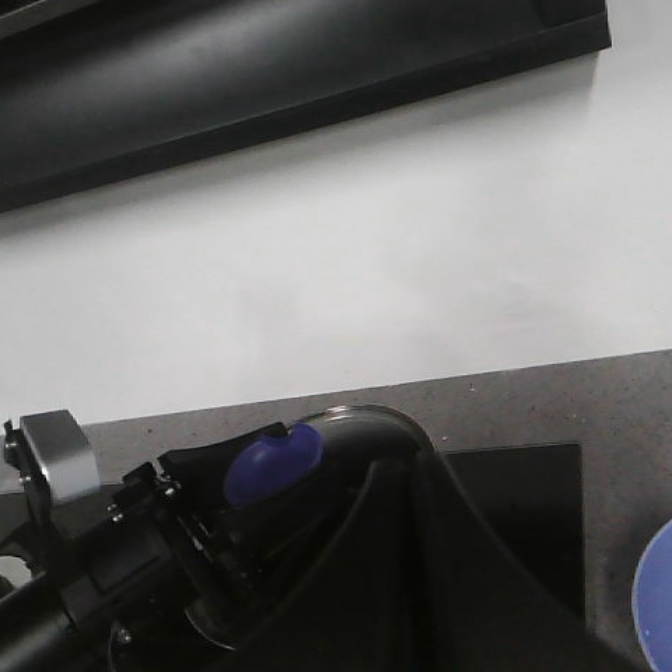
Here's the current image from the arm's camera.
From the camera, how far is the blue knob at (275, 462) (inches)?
15.5

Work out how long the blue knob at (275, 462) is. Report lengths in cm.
6.0

